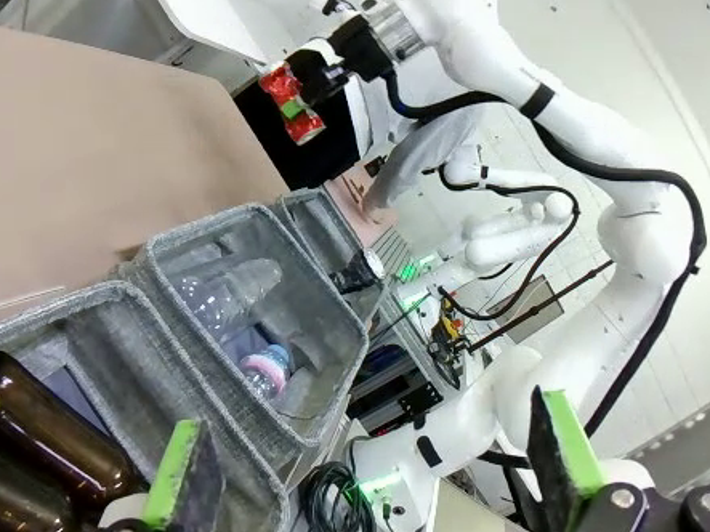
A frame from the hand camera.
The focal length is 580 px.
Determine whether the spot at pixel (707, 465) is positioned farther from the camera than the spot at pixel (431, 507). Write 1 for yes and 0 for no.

1

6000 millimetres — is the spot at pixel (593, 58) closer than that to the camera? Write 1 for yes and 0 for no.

1

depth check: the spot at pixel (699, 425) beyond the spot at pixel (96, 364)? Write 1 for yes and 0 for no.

1

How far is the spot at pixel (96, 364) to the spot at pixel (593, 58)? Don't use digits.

Three thousand ten millimetres.

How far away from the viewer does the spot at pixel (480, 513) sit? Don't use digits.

One thousand seventy-eight millimetres.

